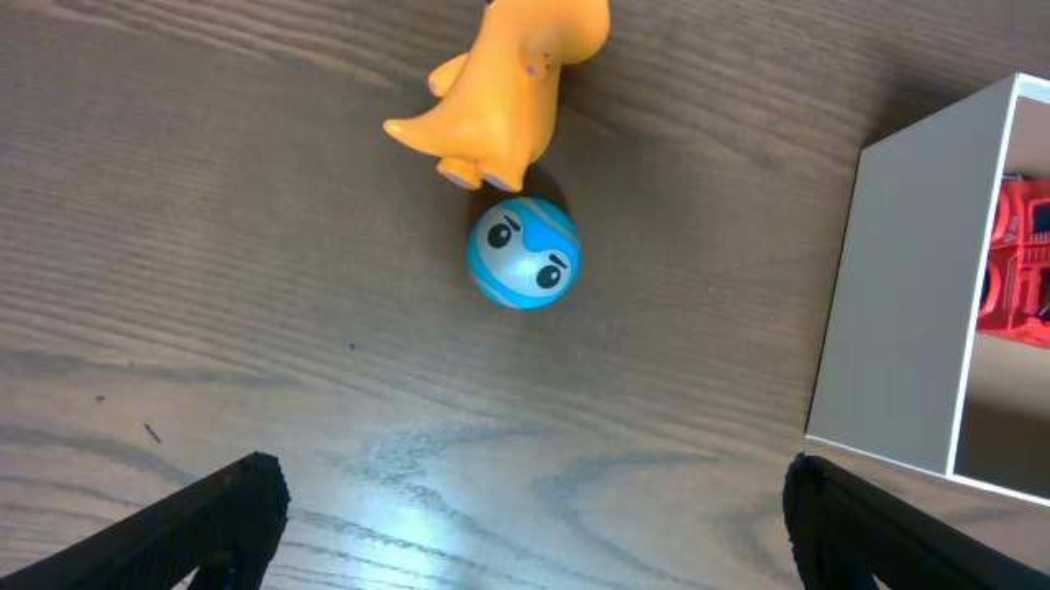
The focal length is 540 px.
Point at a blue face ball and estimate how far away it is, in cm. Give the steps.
Position in the image: (522, 248)
Opposite edges: (468, 252), (579, 252)
Size in pixels = 579 − 468 = 111 px
Physical size ≈ 5.5 cm
Distance = focal length × physical size / size in pixels = 540 × 5.5 / 111 = 26.8 cm
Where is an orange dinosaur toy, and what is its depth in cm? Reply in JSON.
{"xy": [486, 130], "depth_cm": 26.0}
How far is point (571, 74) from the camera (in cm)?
32.6
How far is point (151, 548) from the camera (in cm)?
6.6
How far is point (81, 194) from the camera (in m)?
0.298
